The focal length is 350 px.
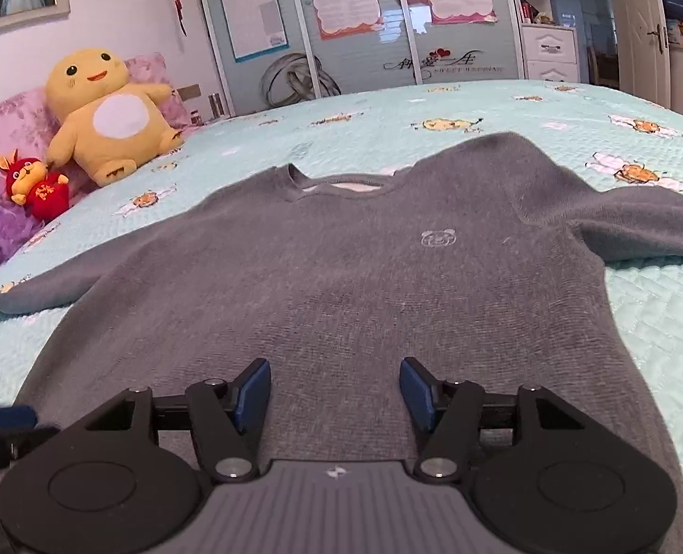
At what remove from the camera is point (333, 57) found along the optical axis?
1.971 m

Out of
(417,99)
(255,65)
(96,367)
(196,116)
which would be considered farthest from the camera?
(255,65)

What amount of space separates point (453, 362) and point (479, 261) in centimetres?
8.4

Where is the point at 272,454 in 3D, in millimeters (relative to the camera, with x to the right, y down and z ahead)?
(-28, 72, 127)

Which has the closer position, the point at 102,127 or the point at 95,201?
the point at 95,201

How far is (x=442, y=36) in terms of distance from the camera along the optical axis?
1726mm

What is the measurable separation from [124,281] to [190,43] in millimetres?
2339

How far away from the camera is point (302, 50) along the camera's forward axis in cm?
197.1

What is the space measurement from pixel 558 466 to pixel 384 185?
329mm

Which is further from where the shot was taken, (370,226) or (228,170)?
(228,170)

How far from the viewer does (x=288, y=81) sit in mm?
2114

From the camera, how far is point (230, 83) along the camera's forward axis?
2172mm

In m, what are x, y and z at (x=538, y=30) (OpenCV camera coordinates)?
(1.218, -1.543, 1.498)

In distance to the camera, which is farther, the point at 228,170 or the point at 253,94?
the point at 253,94

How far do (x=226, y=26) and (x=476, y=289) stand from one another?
263.4 cm

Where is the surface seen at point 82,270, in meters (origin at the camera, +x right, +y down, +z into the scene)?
(-0.315, -0.011, 0.340)

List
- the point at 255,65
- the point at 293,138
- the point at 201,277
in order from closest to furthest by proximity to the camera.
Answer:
1. the point at 201,277
2. the point at 293,138
3. the point at 255,65

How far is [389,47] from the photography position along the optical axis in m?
1.857

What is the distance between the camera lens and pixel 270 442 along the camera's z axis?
133 millimetres

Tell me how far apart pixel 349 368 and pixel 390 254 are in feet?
0.336

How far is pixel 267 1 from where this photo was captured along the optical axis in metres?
1.768

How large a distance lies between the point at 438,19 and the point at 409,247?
7.193 ft

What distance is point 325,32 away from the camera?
6.147 ft
